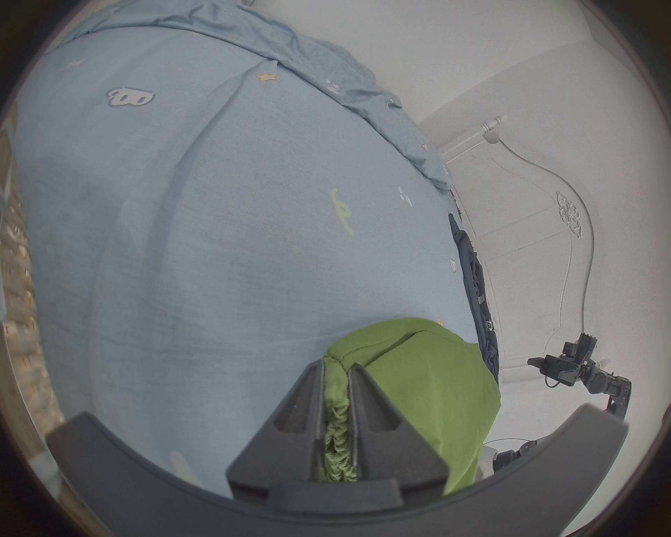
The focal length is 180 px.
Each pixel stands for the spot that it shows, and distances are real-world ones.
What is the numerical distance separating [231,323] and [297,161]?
0.488 feet

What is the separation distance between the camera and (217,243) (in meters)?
0.090

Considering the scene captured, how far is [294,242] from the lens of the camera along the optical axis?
0.411ft

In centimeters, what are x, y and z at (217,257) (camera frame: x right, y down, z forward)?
(-6.4, -0.6, 8.8)

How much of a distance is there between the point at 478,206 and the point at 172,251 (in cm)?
117.7

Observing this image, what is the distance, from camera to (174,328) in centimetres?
6.4

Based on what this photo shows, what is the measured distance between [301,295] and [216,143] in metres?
0.130

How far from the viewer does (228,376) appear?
0.073m

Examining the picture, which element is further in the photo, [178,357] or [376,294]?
[376,294]

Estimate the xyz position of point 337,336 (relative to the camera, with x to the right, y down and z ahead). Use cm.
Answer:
(0.1, 4.7, 12.3)

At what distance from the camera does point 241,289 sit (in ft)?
0.301

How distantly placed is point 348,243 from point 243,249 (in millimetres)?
92

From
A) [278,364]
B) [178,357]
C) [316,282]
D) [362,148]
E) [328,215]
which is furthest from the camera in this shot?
[362,148]

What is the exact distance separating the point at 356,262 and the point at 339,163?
12.8cm

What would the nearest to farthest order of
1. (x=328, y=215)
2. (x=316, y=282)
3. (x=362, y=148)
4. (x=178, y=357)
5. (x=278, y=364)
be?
(x=178, y=357) → (x=278, y=364) → (x=316, y=282) → (x=328, y=215) → (x=362, y=148)

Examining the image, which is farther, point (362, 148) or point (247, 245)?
point (362, 148)

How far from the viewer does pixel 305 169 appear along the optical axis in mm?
158

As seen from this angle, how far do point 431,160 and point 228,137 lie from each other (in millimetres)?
650

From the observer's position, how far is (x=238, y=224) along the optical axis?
101mm

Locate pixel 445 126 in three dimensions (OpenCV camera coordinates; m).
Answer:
(0.838, -1.091, 1.025)

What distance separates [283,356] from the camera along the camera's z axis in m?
0.095

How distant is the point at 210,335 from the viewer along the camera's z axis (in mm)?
74

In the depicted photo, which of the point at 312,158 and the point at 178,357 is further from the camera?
the point at 312,158
